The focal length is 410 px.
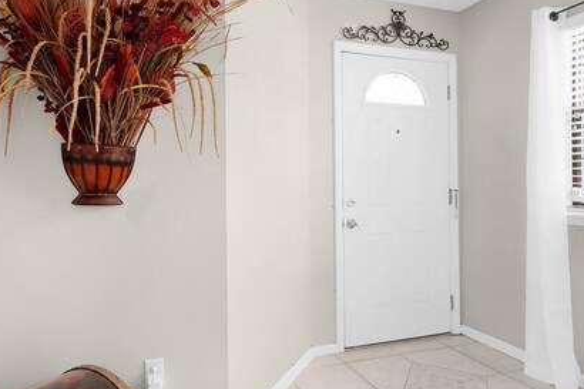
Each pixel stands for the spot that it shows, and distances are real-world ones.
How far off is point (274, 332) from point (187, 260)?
80 centimetres

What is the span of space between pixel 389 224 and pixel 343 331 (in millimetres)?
809

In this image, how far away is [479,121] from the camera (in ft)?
10.0

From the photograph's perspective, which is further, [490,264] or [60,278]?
[490,264]

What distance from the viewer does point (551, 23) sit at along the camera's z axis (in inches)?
95.0

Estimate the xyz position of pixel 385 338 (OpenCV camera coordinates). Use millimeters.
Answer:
(646, 1019, 3032)

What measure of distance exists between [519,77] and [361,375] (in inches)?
83.5

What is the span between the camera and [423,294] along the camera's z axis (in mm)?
3157

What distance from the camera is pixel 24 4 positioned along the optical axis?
112 cm

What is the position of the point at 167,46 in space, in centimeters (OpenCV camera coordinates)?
(-40, -47, 126)

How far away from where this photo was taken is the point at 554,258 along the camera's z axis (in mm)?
2377

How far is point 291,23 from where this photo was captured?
7.98ft

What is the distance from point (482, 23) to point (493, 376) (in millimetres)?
2347

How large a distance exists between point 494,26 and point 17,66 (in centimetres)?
294

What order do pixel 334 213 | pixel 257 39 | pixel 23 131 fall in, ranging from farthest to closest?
1. pixel 334 213
2. pixel 257 39
3. pixel 23 131

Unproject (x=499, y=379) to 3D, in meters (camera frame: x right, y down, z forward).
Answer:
(1.18, 1.07, 2.53)

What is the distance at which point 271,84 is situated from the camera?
7.10ft

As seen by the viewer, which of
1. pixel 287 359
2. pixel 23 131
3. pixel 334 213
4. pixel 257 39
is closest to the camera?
pixel 23 131

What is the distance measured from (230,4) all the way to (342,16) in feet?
4.65

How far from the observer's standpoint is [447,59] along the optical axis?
317cm

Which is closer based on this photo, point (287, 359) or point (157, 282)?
point (157, 282)

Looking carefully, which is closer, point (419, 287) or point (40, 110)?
point (40, 110)

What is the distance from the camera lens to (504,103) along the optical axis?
2.86m
